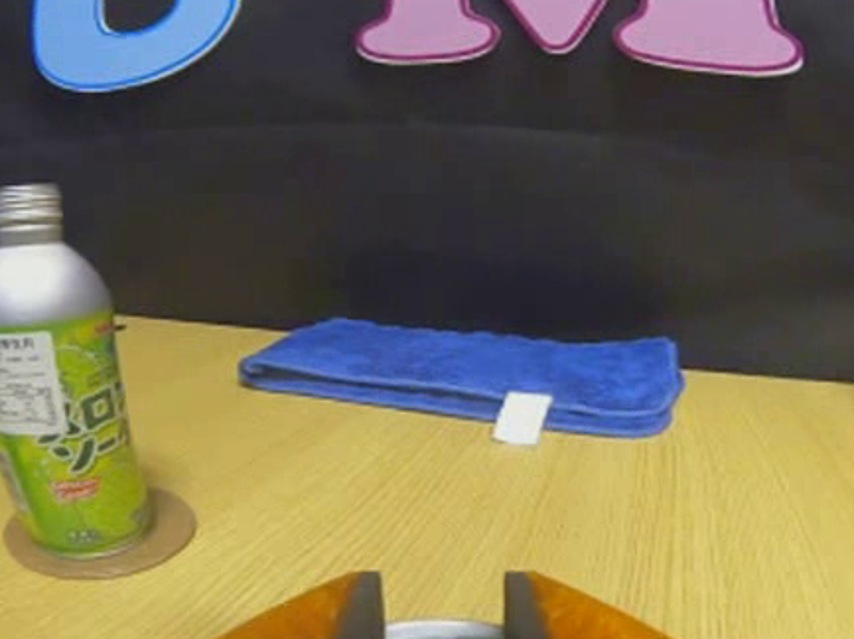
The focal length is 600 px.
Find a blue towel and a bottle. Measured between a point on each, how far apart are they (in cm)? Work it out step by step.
Blue towel: pixel (446, 371), depth ≈ 46.4 cm
Bottle: pixel (34, 298), depth ≈ 17.4 cm
Offset across the image ≈ 15.2 cm
Depth offset = 46.4 - 17.4 = 29.0 cm
Straight-line distance = sqrt(offset across the image^2 + depth offset^2) = sqrt(15.2^2 + 29.0^2) = 32.7 cm
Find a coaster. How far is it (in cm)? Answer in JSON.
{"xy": [174, 519], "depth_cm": 25.5}
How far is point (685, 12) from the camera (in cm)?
35.2
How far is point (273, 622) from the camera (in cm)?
11.2
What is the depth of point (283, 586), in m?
0.220
